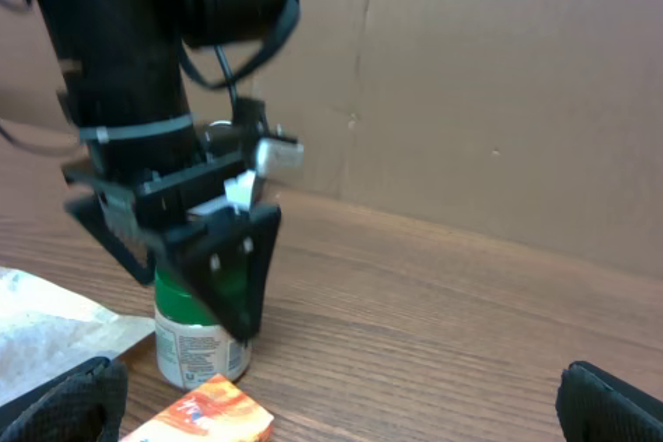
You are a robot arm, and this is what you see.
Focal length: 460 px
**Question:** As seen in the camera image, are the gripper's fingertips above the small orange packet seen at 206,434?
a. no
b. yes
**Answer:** b.

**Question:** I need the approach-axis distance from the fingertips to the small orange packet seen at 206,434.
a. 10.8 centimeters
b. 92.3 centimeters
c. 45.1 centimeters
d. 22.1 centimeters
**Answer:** a.

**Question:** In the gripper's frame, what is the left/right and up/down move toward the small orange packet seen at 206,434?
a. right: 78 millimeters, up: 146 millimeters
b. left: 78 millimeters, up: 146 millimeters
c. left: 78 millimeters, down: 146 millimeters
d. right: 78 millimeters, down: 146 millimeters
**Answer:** c.

